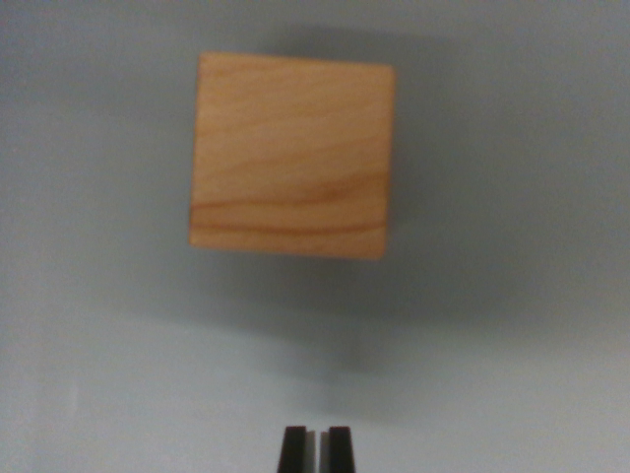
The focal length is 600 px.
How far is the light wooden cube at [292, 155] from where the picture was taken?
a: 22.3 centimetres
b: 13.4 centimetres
b
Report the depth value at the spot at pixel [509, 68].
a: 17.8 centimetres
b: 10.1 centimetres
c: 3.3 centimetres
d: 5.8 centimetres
a
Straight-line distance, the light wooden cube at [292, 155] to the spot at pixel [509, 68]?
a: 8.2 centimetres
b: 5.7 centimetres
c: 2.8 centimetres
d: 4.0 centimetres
a
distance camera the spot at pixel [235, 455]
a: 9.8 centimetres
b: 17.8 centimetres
b
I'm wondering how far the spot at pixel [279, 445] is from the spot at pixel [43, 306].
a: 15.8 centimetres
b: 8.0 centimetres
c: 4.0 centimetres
b
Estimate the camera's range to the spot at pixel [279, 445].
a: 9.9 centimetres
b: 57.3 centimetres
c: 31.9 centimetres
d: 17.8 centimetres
d
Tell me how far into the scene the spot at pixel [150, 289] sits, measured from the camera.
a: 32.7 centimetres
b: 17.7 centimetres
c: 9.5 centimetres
b
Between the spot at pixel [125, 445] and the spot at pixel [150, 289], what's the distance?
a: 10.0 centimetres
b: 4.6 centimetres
b
